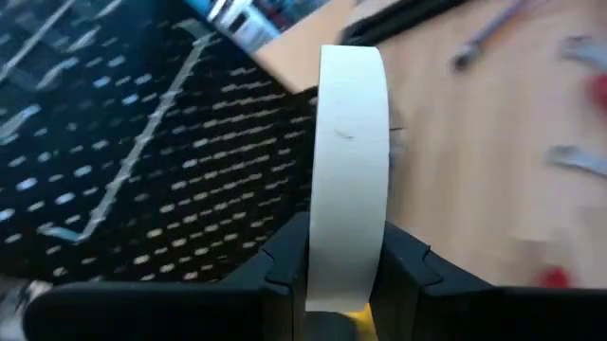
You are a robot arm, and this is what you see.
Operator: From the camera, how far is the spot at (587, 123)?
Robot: about 0.279 m
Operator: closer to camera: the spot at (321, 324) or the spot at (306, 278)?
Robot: the spot at (306, 278)
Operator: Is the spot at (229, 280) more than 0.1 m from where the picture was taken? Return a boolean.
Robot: false
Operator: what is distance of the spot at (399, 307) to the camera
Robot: about 0.071 m
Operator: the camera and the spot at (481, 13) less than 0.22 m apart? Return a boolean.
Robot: false
